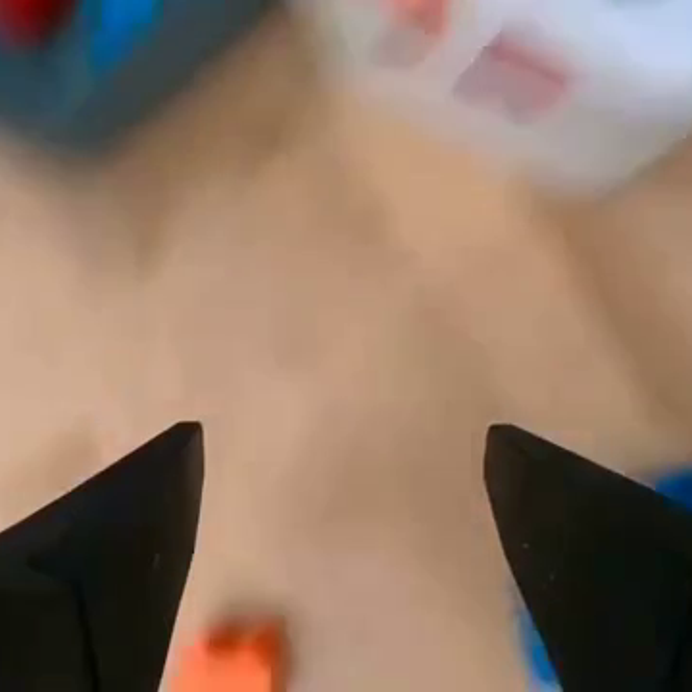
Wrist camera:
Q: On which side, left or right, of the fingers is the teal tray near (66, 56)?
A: left
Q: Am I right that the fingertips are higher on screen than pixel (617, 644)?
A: yes
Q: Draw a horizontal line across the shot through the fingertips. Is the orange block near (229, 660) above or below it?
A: below
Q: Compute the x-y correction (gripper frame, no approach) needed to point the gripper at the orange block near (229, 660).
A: left by 0.030 m, down by 0.102 m
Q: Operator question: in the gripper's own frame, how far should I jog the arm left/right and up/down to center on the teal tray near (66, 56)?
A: left by 0.107 m, up by 0.084 m
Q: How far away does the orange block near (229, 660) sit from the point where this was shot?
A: 0.195 m
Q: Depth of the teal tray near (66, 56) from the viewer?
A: 0.263 m
